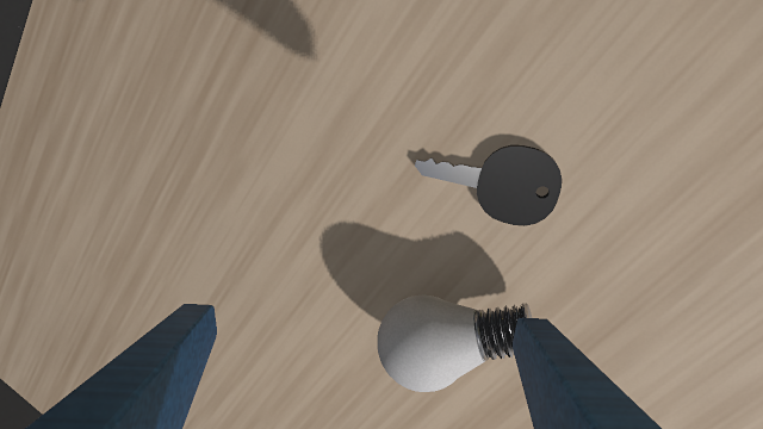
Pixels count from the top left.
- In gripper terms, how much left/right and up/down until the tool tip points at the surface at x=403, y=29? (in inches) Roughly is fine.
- right 0 inches, up 2 inches
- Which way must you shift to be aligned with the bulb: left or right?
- right
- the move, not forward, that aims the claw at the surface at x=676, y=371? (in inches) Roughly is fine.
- right 4 inches, down 2 inches
